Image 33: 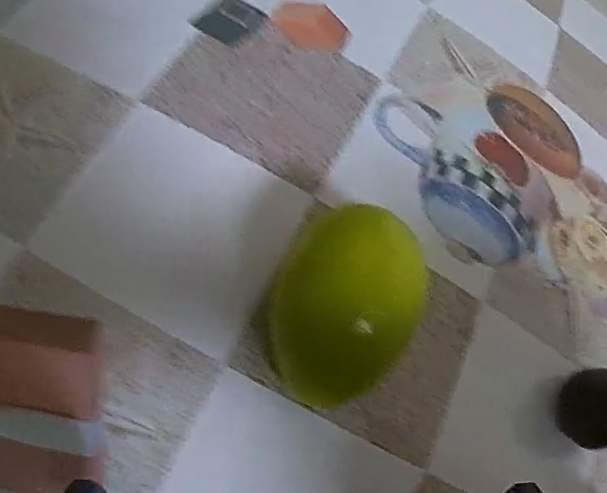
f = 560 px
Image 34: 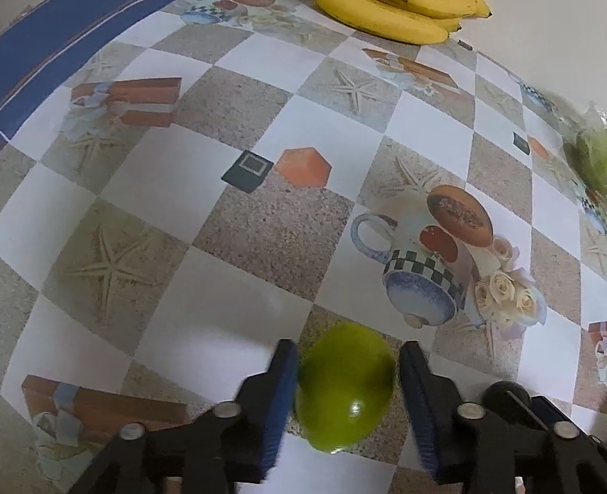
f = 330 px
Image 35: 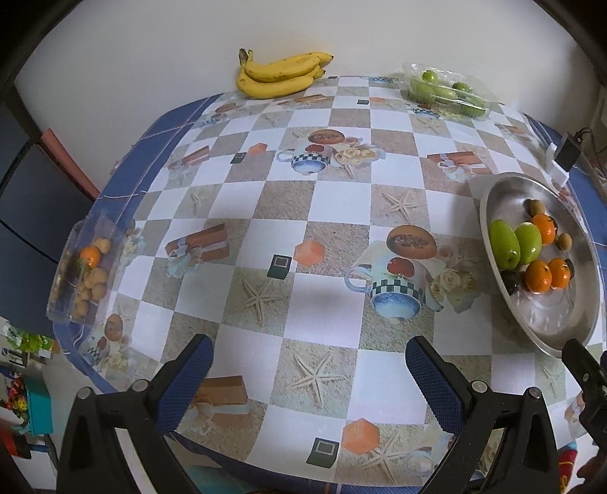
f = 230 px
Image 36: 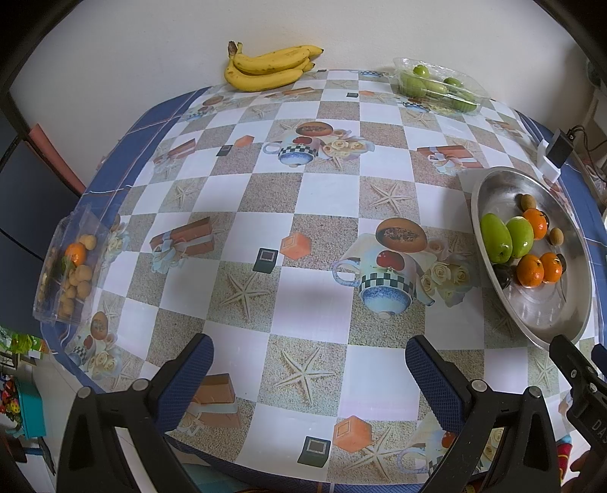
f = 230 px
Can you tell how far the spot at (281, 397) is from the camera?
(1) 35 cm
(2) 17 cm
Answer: (2) 17 cm
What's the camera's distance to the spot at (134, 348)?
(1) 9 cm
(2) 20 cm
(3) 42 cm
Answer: (2) 20 cm
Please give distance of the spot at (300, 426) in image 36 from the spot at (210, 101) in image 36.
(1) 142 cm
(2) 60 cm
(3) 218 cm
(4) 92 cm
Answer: (2) 60 cm
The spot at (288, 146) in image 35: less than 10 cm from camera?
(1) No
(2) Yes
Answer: (1) No
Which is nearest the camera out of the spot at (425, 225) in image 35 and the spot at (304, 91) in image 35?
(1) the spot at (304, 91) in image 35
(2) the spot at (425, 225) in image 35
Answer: (2) the spot at (425, 225) in image 35
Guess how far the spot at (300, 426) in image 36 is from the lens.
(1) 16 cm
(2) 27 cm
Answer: (1) 16 cm
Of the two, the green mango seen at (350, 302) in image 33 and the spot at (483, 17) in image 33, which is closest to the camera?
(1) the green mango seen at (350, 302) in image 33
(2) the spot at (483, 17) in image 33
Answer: (1) the green mango seen at (350, 302) in image 33
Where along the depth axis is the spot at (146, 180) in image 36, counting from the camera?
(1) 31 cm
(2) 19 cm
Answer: (1) 31 cm
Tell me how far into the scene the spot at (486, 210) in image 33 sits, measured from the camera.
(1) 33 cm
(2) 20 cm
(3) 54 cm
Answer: (2) 20 cm
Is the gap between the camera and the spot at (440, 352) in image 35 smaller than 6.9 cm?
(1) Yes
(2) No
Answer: (2) No
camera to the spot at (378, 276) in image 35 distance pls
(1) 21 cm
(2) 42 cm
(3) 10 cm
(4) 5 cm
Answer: (1) 21 cm
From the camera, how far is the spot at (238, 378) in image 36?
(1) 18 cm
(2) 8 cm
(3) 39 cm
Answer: (1) 18 cm
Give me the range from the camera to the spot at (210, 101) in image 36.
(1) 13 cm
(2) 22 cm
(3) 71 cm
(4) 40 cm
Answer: (4) 40 cm
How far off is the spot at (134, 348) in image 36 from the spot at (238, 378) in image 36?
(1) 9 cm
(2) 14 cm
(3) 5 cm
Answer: (2) 14 cm
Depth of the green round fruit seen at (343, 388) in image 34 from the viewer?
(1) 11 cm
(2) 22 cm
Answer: (1) 11 cm
